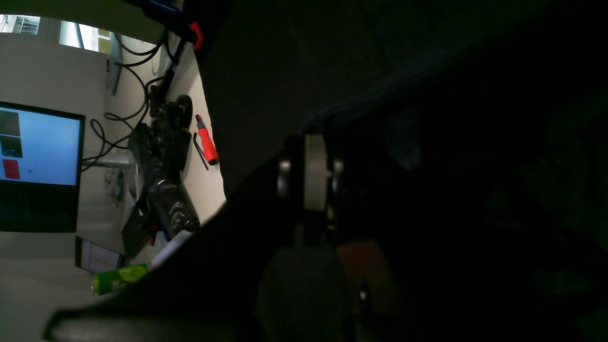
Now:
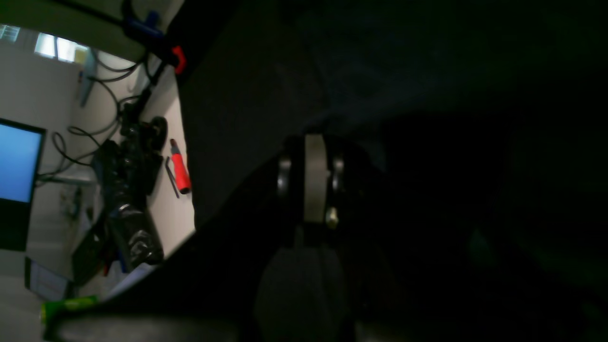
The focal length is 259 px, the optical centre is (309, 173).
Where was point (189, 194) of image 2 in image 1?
[217, 164]
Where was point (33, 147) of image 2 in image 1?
[75, 133]
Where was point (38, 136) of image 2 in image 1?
[78, 122]
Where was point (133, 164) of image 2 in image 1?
[164, 141]
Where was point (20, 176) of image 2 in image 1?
[65, 162]
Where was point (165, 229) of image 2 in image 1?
[198, 200]
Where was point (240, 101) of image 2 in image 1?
[257, 70]
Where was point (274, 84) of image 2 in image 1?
[288, 48]
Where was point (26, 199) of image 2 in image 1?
[74, 183]
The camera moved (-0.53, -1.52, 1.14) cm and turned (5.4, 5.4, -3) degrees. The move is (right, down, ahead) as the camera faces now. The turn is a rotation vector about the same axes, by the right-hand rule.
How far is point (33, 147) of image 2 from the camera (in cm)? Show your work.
In image 1: (75, 133)
Lens distortion: small
Corrected for the turn = (75, 133) rotated by (-5.4, -5.4, 3) degrees = (32, 141)
Shift in y = 141 − 147 = -6 px, too small to triangulate
Depth by eye ≈ 68.2 cm
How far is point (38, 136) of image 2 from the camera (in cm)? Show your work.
In image 1: (78, 122)
Lens distortion: small
Corrected for the turn = (78, 122) rotated by (-5.4, -5.4, 3) degrees = (37, 130)
Shift in y = 130 − 136 = -6 px, too small to triangulate
Depth by eye ≈ 66.8 cm
